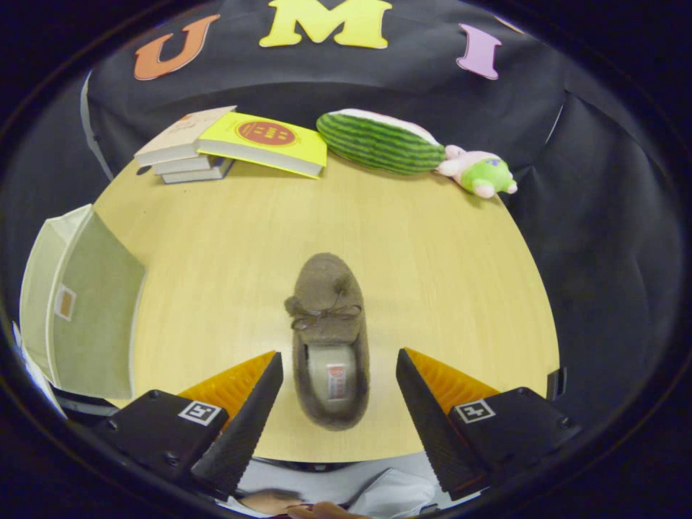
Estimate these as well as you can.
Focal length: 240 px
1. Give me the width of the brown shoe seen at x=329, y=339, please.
7.4 centimeters
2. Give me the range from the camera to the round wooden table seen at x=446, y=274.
36.1 centimeters
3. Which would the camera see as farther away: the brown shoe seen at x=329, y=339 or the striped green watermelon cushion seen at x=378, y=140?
the striped green watermelon cushion
